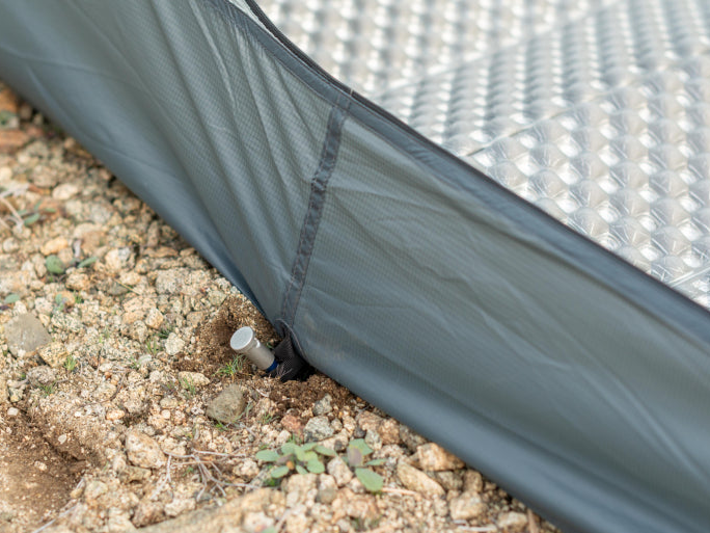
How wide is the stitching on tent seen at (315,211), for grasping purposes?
0.9cm
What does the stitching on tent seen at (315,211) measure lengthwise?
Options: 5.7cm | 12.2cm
12.2cm
